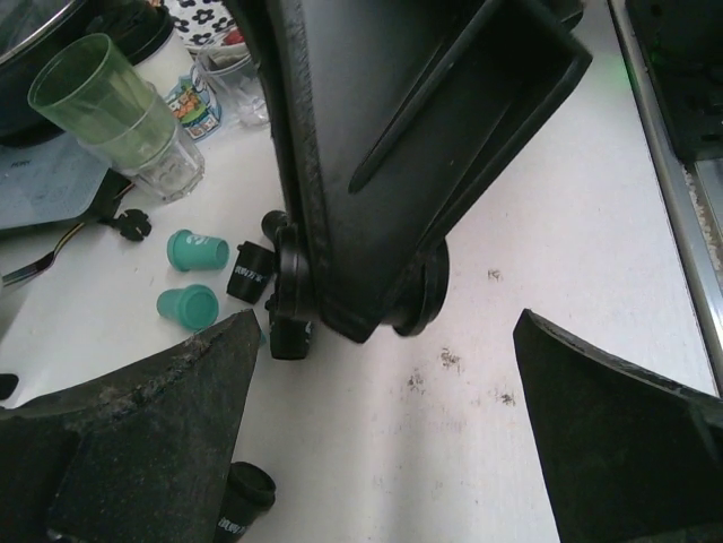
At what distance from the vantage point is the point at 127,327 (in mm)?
377

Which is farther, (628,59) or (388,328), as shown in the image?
(628,59)

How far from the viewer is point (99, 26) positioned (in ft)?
1.35

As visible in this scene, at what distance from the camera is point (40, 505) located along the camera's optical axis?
2.19 inches

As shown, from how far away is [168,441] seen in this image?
0.09 m

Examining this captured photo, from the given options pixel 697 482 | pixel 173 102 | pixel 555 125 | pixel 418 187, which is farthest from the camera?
pixel 173 102

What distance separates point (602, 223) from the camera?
0.965 feet

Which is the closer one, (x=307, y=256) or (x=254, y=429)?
(x=307, y=256)

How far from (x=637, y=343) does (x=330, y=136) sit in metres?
0.24

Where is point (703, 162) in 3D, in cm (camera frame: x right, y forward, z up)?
(22.8, 29.2, 7.4)

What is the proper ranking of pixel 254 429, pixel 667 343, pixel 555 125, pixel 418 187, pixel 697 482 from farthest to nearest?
pixel 555 125 > pixel 254 429 > pixel 667 343 > pixel 418 187 > pixel 697 482

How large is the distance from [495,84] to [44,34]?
46.1 centimetres

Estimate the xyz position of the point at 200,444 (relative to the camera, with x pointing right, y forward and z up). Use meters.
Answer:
(-0.037, 0.101, -0.039)

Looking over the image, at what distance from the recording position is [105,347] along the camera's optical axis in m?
0.37

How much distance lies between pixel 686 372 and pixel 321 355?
0.705 feet

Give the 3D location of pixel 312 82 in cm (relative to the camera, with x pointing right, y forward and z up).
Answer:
(-1.0, 9.1, 3.9)

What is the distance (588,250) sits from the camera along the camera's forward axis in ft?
0.94

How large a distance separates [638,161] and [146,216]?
16.62 inches

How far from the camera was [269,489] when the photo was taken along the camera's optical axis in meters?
0.26

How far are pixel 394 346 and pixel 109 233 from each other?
1.097 feet

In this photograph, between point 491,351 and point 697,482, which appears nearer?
point 697,482

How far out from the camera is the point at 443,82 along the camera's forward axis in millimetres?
93
